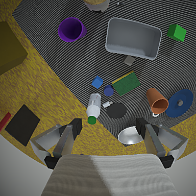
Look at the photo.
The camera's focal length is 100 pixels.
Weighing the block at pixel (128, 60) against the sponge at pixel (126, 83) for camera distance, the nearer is the block.
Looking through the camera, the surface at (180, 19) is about 236 mm away.
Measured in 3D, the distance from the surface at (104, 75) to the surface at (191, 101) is 502 mm.
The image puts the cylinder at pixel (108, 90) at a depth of 420 mm.
